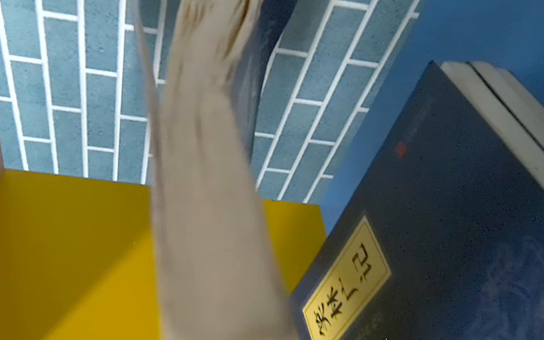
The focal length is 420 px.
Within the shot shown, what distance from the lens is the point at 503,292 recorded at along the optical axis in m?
0.155

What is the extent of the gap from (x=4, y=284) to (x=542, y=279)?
0.880ft

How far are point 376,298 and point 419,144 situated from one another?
2.86 inches

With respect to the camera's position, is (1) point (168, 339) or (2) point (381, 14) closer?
(1) point (168, 339)

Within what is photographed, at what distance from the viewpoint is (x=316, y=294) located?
0.896 ft

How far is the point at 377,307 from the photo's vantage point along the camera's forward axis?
0.219m

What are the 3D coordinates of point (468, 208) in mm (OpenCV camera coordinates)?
(68, 11, 168)

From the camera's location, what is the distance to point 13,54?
41.0cm

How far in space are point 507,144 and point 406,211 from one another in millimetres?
56

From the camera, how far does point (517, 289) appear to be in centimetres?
15.1

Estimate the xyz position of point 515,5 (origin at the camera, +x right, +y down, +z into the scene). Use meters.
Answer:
(0.102, -0.068, 0.194)

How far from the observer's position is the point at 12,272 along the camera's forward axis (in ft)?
0.838

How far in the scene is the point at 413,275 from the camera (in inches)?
7.71

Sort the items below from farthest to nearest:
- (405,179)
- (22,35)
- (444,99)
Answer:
1. (22,35)
2. (405,179)
3. (444,99)

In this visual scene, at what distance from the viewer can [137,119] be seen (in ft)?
1.652

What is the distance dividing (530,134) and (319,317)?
156 millimetres

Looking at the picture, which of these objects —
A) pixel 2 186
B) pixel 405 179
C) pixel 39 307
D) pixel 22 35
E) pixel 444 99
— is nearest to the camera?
pixel 444 99

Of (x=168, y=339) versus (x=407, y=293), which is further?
(x=407, y=293)

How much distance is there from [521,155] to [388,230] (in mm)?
73

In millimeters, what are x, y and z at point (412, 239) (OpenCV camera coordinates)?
(57, 26, 196)

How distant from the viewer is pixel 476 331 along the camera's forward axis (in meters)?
0.164

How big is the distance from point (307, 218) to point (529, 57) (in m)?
0.206
